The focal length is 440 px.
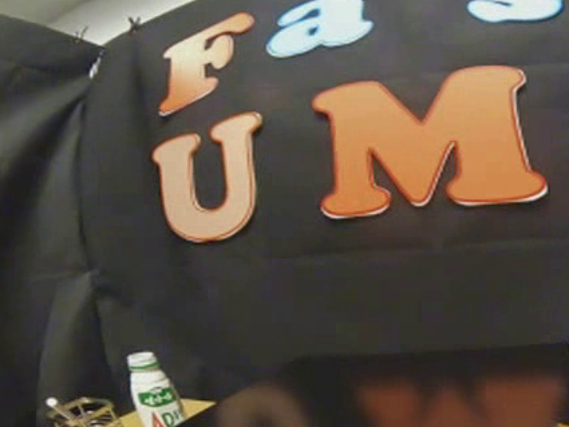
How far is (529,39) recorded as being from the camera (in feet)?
2.01

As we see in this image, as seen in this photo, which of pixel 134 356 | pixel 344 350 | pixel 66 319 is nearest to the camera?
pixel 134 356

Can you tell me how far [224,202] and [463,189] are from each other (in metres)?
0.47

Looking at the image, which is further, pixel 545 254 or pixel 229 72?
pixel 229 72

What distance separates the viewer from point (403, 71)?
28.25 inches

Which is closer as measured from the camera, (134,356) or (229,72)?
(134,356)

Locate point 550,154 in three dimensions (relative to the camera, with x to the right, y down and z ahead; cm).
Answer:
(39.9, -12.1, 58.5)

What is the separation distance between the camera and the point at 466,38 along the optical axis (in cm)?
66.7

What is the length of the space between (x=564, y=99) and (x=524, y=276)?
34.2cm

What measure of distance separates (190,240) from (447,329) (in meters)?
0.57

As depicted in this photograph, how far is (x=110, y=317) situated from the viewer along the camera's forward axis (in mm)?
1051

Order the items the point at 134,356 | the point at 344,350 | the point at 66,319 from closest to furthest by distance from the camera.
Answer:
the point at 134,356 → the point at 344,350 → the point at 66,319

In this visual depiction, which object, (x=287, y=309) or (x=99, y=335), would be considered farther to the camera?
(x=99, y=335)

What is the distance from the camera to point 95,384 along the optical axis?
1.00 metres

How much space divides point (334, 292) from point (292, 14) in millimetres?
657

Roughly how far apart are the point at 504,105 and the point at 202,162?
598mm

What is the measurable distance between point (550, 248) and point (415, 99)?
363mm

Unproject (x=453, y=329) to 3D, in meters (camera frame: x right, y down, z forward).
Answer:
(0.270, 0.217, 0.650)

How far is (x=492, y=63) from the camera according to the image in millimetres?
642

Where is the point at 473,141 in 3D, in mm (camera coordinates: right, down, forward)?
(291, -142, 649)

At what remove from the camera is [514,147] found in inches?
24.19

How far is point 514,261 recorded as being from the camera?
0.61 m

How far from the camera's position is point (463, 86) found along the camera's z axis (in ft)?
2.16
